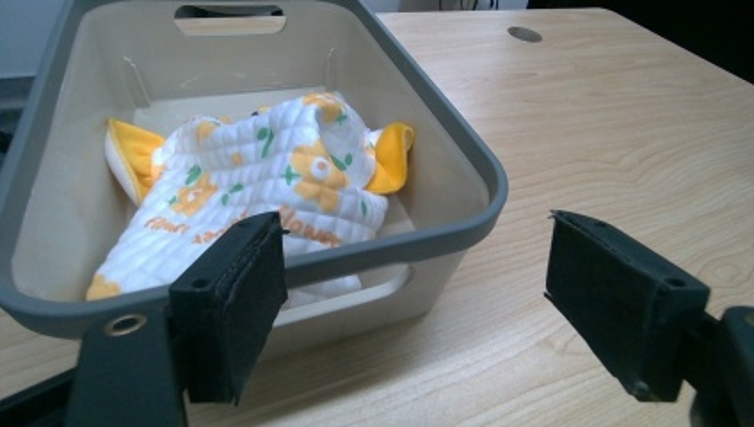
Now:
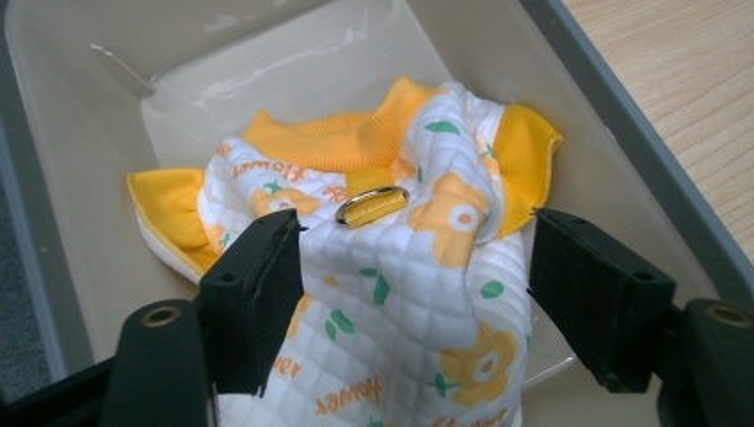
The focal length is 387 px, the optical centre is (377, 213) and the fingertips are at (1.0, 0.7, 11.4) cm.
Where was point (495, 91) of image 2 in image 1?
[382, 124]
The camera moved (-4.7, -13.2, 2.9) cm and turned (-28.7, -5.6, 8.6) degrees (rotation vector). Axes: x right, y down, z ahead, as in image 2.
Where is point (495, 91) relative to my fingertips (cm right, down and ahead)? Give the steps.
Same point in image 1: (382, 124)
Lens distortion: small
Without the rotation = (382, 124) rotated by (28.7, 5.6, -8.6) degrees = (393, -135)
Parallax in y = -135 - 91 = -226 px
Pixels from centre = -135 - 213 = -348 px
Depth = (focal length * move down - pixels from centre * move ahead) / parallax = (387 * (-13.2) - (-348) * 2.9) / (-226) = (-5108.4 - (-1009.2)) / (-226) = -4099.2 / (-226) = 18.1 cm
Right of the camera = (x - centre x) * depth / focal length = (495 - 377) * 18.1 / 387 = 5.5 cm
Down from the camera = (y - centre y) * depth / focal length = (91 - 213) * 18.1 / 387 = -5.7 cm
Offset = (right, down, depth) - fingertips = (5.5, -5.7, 18.1) - (1.0, 0.7, 11.4) = (4.5, -6.4, 6.7) cm
Between the fingers? no
